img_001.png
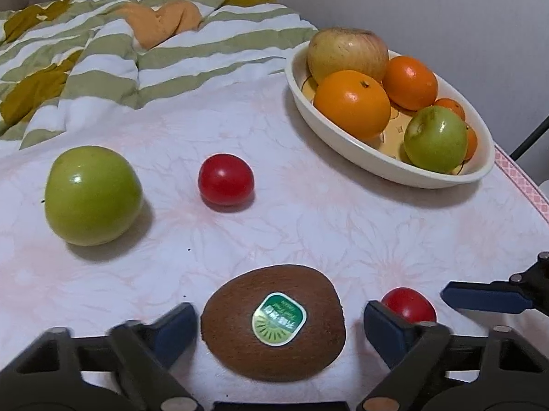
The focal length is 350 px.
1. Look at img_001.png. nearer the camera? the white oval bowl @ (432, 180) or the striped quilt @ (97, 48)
The white oval bowl.
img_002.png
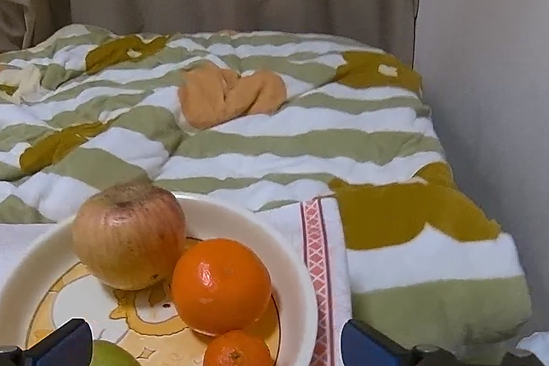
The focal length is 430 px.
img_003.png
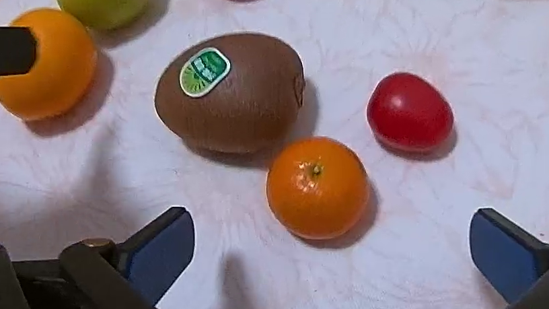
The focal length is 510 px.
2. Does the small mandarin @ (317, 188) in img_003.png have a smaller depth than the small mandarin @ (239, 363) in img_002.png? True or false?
True.
